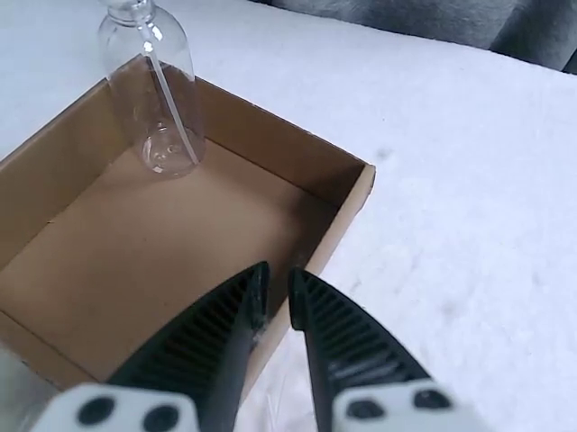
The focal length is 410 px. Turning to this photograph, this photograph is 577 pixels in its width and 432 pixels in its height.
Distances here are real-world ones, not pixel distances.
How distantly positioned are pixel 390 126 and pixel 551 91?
16.1cm

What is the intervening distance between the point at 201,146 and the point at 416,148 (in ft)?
0.538

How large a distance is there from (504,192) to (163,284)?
24.8cm

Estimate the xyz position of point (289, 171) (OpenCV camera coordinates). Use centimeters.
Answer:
(-0.6, -3.2, 28.5)

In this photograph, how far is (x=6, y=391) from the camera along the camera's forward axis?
21.1 cm

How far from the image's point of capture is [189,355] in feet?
0.303

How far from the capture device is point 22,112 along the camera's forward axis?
1.004 feet

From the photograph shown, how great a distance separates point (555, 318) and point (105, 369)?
0.264 metres

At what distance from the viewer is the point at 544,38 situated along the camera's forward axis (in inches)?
17.42

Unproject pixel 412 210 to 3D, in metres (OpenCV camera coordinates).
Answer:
(0.081, -0.004, 0.288)

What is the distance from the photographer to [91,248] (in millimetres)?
247

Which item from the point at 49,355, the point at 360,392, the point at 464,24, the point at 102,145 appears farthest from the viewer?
the point at 464,24

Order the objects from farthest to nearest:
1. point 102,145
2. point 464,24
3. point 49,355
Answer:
1. point 464,24
2. point 102,145
3. point 49,355

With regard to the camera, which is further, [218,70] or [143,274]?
[218,70]

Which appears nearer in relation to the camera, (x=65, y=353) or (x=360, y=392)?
(x=360, y=392)

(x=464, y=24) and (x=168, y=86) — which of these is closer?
(x=168, y=86)

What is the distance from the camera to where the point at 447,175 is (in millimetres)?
307

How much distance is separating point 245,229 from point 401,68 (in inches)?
8.36

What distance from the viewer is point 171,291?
23.7cm

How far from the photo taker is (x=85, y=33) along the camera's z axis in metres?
0.352

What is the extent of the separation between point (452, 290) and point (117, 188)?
0.762ft

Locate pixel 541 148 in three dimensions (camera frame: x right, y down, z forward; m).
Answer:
(0.196, -0.055, 0.330)

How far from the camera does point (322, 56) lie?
1.208ft
